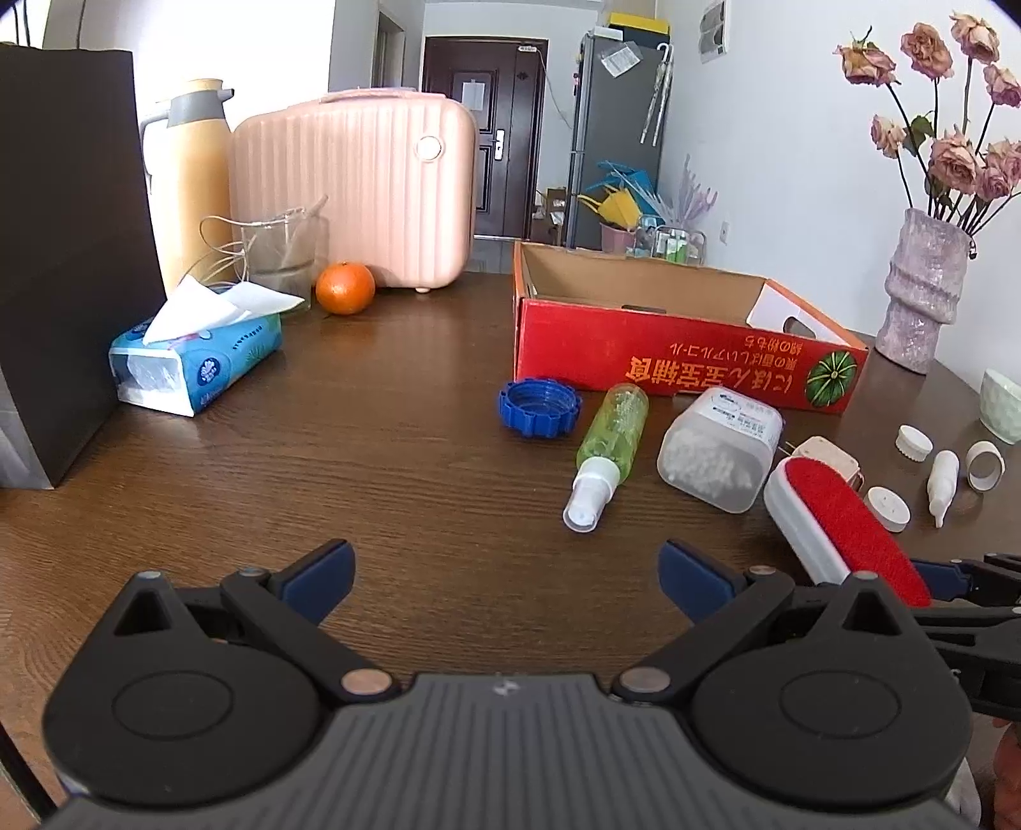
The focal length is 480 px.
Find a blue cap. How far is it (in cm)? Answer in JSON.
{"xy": [536, 407], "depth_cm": 32.2}
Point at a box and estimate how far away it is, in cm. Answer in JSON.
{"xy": [597, 321], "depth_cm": 33.4}
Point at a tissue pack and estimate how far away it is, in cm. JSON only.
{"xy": [178, 376], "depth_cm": 27.9}
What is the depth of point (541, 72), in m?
3.606
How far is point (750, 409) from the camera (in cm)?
28.1
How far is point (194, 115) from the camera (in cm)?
42.0
